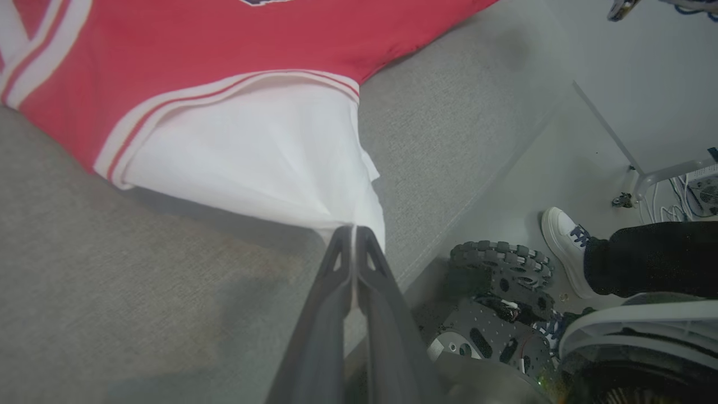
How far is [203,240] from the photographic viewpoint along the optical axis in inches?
6.39

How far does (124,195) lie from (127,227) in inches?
0.72

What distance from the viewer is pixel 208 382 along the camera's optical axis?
0.149m

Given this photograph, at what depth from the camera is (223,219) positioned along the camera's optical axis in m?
0.170

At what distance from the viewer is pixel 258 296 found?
172mm

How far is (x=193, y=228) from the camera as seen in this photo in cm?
16.1

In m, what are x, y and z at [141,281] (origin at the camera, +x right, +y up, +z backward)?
(-0.117, -0.036, -0.143)

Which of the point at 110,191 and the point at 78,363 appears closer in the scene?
the point at 78,363

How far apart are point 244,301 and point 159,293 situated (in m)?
0.045

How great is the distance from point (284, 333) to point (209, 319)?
1.80 inches

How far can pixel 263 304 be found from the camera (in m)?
0.172

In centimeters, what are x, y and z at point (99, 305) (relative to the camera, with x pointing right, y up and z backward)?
(-13.1, -4.6, -13.2)

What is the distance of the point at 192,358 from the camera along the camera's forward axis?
0.484 feet

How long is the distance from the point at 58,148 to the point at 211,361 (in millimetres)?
143

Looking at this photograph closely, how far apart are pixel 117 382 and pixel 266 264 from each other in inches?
3.63

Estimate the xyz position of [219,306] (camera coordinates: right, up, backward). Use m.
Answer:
(-0.083, -0.054, -0.160)

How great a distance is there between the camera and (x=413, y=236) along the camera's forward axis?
219mm

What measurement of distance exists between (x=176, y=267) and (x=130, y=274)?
2.1cm

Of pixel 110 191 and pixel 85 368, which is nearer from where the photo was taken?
pixel 85 368

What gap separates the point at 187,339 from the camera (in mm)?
148

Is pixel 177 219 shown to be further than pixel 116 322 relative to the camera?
Yes
